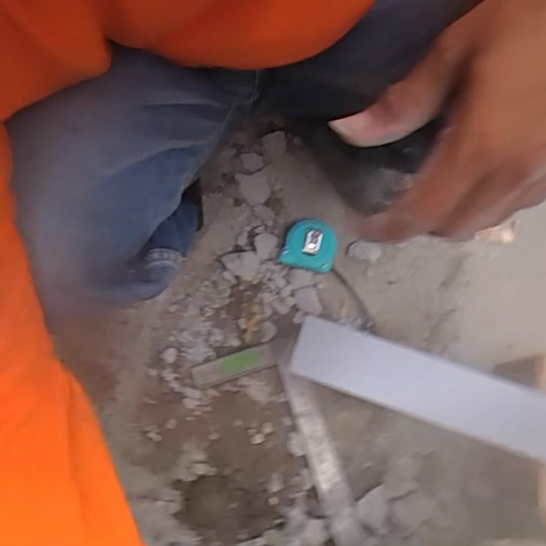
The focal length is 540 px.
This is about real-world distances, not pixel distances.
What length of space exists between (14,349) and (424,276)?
550 mm

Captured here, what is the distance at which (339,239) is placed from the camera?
709mm

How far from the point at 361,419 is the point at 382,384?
0.391 feet

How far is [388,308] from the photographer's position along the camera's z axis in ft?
2.277

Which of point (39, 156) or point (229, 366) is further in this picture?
point (229, 366)

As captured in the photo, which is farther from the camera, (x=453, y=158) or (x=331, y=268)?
(x=331, y=268)

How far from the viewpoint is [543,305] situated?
694 mm

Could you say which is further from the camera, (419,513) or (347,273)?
(347,273)

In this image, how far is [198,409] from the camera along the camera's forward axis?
664 mm

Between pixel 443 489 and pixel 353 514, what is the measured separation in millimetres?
113

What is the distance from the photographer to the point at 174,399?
66.9cm

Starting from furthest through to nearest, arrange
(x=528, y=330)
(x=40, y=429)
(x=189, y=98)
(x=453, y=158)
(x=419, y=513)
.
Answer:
(x=528, y=330), (x=419, y=513), (x=189, y=98), (x=40, y=429), (x=453, y=158)

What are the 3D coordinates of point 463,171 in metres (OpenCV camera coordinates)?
(0.083, -0.044, 0.234)

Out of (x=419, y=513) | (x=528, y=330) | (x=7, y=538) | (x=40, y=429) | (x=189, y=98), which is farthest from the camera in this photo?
(x=528, y=330)

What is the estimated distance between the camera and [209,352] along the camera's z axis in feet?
2.235

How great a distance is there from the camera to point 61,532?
289mm

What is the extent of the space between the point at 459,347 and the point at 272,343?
0.778 ft

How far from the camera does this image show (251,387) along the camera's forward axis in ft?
2.165

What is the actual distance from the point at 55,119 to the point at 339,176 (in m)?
0.461

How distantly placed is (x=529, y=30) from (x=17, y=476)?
0.321 meters

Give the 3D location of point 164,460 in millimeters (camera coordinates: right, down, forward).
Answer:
(-132, 227, 648)

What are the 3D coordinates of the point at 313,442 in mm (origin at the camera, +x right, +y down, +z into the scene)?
(49, 204, 645)

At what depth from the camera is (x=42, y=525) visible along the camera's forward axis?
0.284 metres
